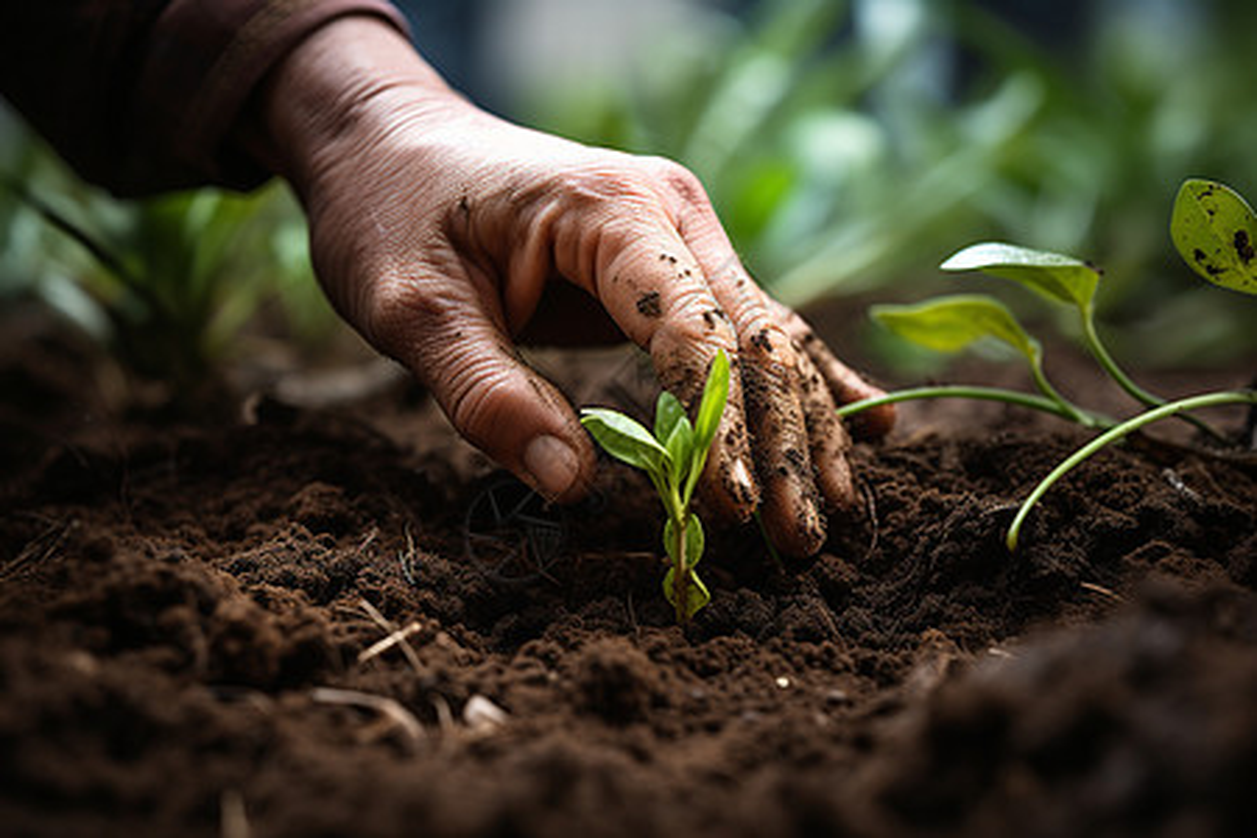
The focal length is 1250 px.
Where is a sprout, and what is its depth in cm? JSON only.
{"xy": [671, 473], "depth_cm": 31.5}
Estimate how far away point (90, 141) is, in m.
0.467
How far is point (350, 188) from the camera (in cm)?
39.9
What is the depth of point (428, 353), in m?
0.363
